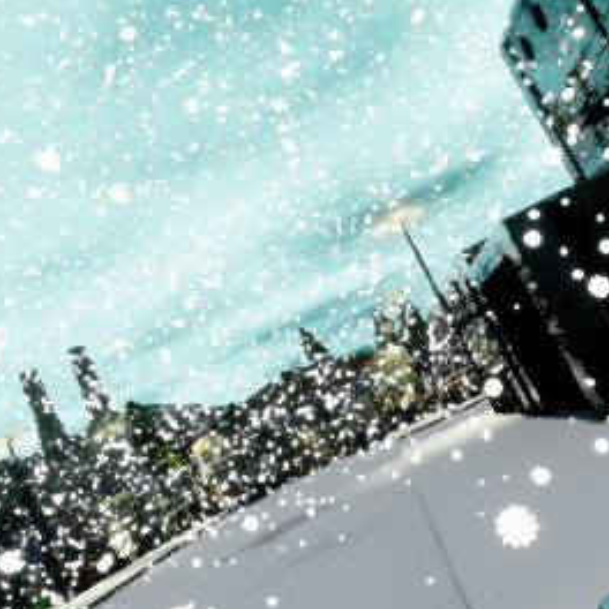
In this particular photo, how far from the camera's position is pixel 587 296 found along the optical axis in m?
16.4

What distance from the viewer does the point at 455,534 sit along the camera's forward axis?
38.8 feet

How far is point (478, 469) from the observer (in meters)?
18.0

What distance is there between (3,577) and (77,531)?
8013mm

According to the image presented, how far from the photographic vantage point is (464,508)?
1377 centimetres

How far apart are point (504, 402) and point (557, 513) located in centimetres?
2071

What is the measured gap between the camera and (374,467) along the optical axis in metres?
38.8

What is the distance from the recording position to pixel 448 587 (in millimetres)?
9868

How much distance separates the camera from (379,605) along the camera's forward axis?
10.9 metres

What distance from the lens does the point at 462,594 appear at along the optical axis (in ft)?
30.5

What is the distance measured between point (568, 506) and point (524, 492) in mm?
2368

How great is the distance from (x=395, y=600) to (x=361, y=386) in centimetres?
6634

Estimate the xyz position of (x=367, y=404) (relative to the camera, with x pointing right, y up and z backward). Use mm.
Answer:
(5110, -8235, -61281)

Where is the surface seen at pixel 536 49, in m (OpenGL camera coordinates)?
(9.76, 10.82, -31.42)

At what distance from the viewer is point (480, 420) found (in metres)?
32.5

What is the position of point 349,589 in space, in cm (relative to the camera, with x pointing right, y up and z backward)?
(75, -493, -1292)

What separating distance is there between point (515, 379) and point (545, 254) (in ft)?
27.8

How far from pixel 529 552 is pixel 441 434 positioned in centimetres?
2671
